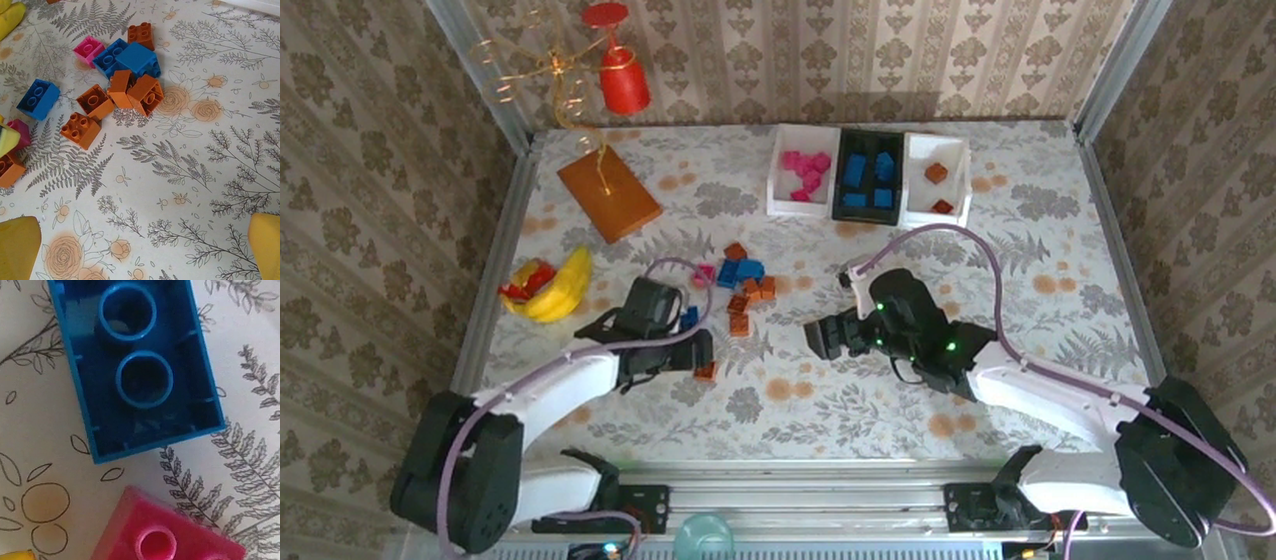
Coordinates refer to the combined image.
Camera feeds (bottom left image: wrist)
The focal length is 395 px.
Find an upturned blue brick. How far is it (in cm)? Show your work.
Position in the image: (131, 343)
Opposite edges: (67, 358), (200, 325)
Span in pixels = √((200 − 67)² + (358 − 325)²) = 137 px
Actual span ≈ 3.1 cm
Distance = focal length × actual span ÷ span in pixels = 395 × 3.1 ÷ 137 = 8.9 cm
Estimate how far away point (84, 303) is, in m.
0.106
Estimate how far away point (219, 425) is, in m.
0.091
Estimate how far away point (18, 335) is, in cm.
10.5
